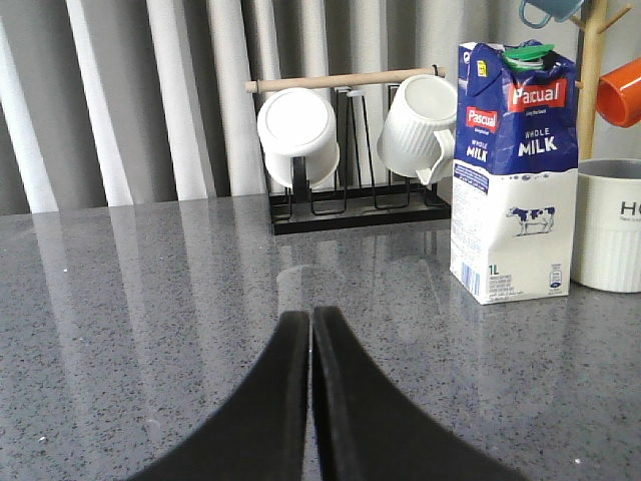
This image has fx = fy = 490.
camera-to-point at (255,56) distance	28 inches
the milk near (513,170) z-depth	14 inches
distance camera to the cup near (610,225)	15 inches
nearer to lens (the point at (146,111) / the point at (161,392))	the point at (161,392)
